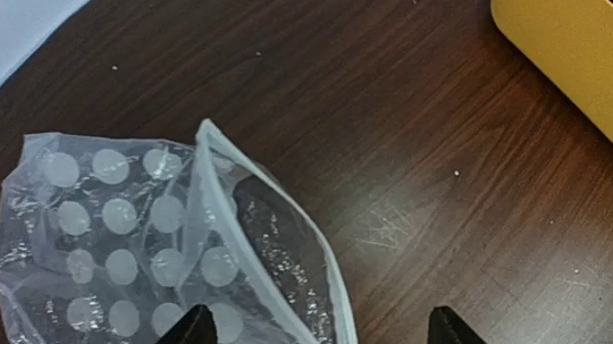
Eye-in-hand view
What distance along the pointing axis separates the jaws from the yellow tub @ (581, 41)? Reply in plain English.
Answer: The forward distance from the fingertips along the approach axis to the yellow tub @ (581, 41) is 6.0 inches.
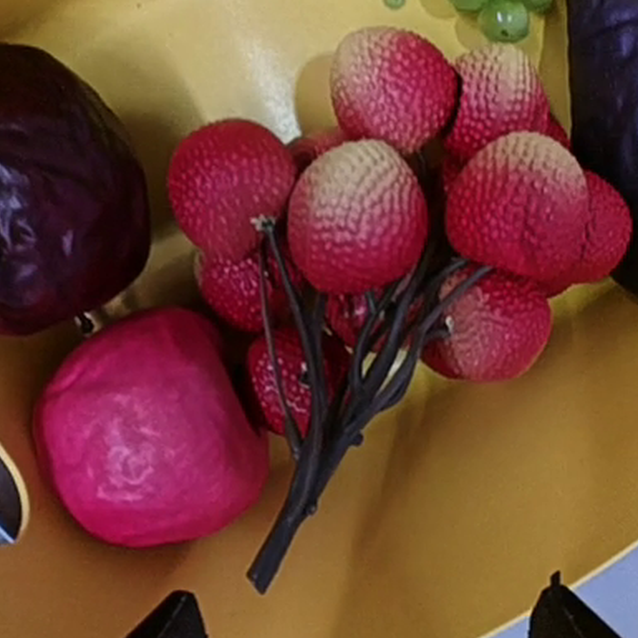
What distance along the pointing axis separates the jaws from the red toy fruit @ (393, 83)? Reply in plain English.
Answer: The forward distance from the fingertips along the approach axis to the red toy fruit @ (393, 83) is 3.6 inches.
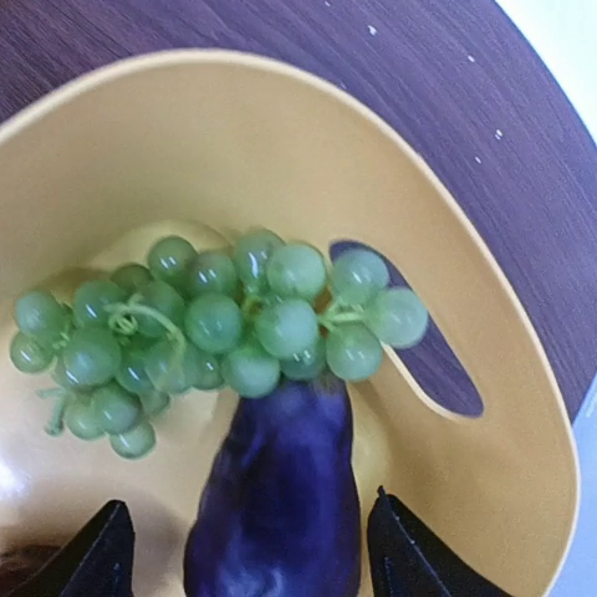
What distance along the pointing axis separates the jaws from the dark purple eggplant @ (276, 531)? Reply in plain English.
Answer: The forward distance from the fingertips along the approach axis to the dark purple eggplant @ (276, 531) is 0.8 inches.
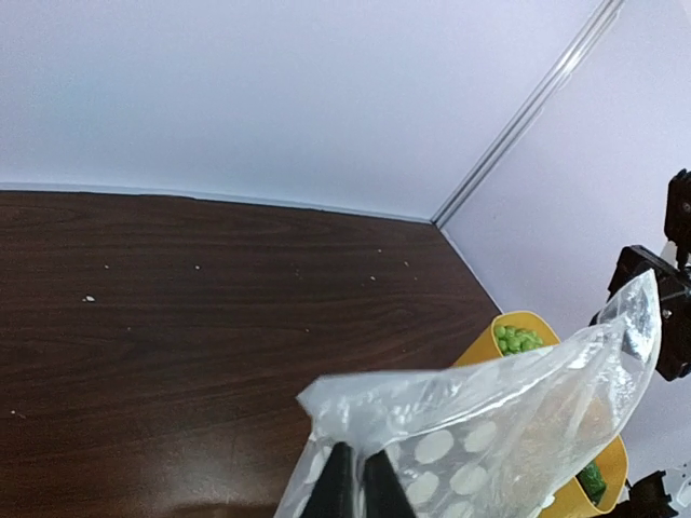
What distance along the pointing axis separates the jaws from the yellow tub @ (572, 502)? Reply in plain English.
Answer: The forward distance from the fingertips along the approach axis to the yellow tub @ (572, 502) is 4.3 inches.
